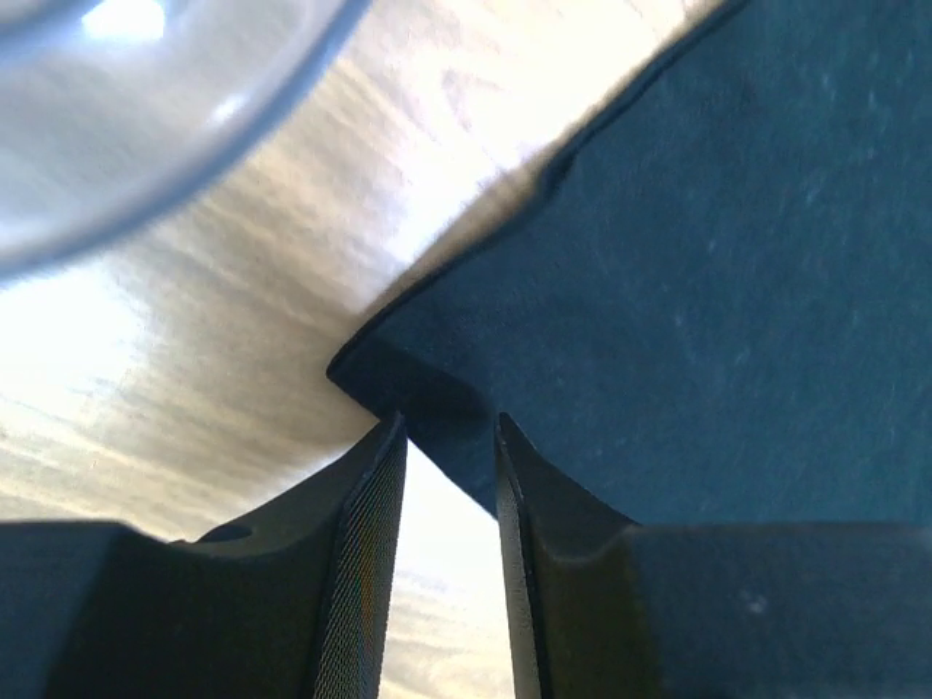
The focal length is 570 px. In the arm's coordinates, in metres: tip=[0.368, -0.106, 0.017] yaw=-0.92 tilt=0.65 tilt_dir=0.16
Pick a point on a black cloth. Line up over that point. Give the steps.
Black cloth: pixel (696, 319)
Going straight down, the gripper lands at: (441, 411)
Error right in the picture ≈ 0.080 m
Error up in the picture ≈ 0.018 m
Picture right, in the arm's axes = (cos(yaw), sin(yaw)) = (cos(-0.92), sin(-0.92)) = (0.606, -0.796)
Picture up, in the arm's axes = (-sin(yaw), cos(yaw)) = (0.796, 0.606)
Move = error right × picture right + error up × picture up = 0.080 × (0.606, -0.796) + 0.018 × (0.796, 0.606) = (0.063, -0.053) m
Target = tip + move = (0.368, -0.106) + (0.063, -0.053) = (0.431, -0.159) m
Length of the move = √(0.063² + (-0.053)²) = 0.082 m
Lined up to begin with (within 0.02 m)? 0.082 ≥ 0.02, so no
